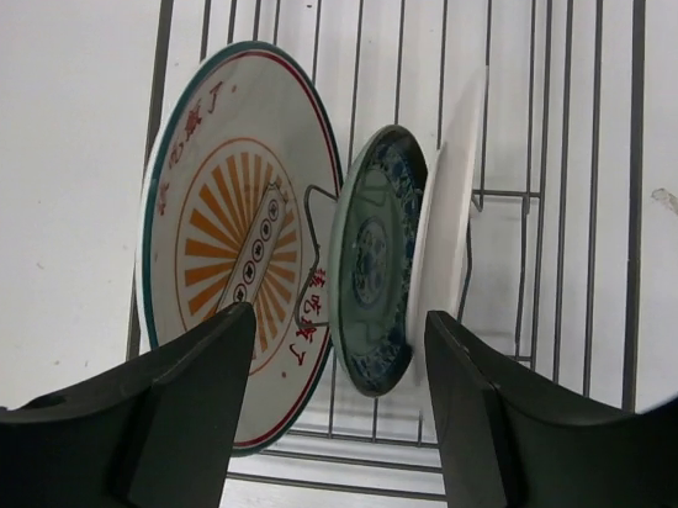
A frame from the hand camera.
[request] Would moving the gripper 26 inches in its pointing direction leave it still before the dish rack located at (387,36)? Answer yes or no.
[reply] no
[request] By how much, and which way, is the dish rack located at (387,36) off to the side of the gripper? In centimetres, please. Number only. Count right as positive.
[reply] 2.7
